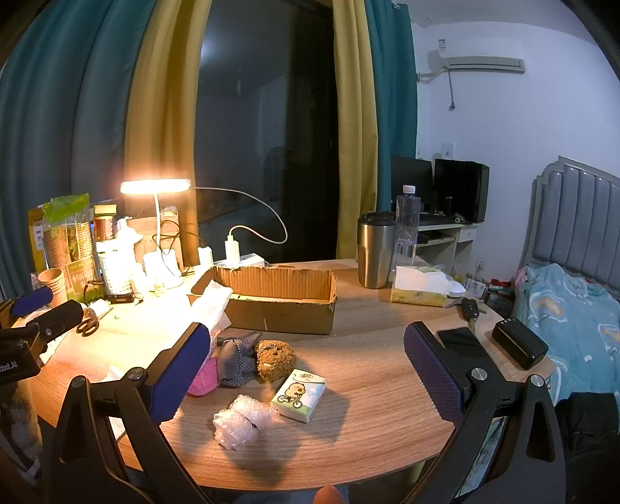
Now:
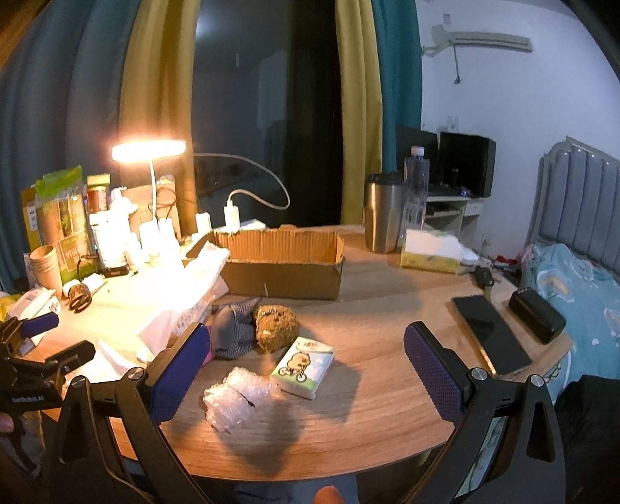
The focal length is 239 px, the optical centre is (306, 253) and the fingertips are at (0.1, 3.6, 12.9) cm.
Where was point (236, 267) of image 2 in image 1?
[239, 304]
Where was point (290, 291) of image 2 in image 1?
[287, 327]
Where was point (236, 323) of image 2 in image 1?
[240, 356]
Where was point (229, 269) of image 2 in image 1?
[232, 306]
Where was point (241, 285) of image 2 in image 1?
[243, 320]
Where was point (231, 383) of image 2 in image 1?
[237, 408]
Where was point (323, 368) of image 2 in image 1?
[316, 396]
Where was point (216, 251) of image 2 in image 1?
[220, 289]
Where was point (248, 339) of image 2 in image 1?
[250, 370]
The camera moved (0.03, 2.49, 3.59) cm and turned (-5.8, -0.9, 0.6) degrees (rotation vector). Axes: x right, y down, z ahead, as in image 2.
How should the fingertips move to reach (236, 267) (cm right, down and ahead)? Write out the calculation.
In image 1: (239, 304)
Lens distortion: too large to triangulate
Depth ≈ 33.9 cm
Right of the camera ≈ -10.2 cm
Down from the camera ≈ 2.1 cm
From the fingertips = (right, down, depth) - fingertips = (-10.2, 2.1, 33.9) - (0.1, 3.6, 12.9) = (-10.3, -1.5, 21.0) cm
Would closing now pinch that exact spot? no
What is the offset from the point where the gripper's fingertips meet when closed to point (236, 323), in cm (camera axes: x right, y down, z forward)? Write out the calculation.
In image 1: (240, 356)
Lens distortion: too large to triangulate
Depth ≈ 26.7 cm
Right of the camera ≈ -8.3 cm
Down from the camera ≈ 8.2 cm
From the fingertips = (right, down, depth) - fingertips = (-8.3, 8.2, 26.7) - (0.1, 3.6, 12.9) = (-8.4, 4.6, 13.8) cm
Would closing now pinch that exact spot? no
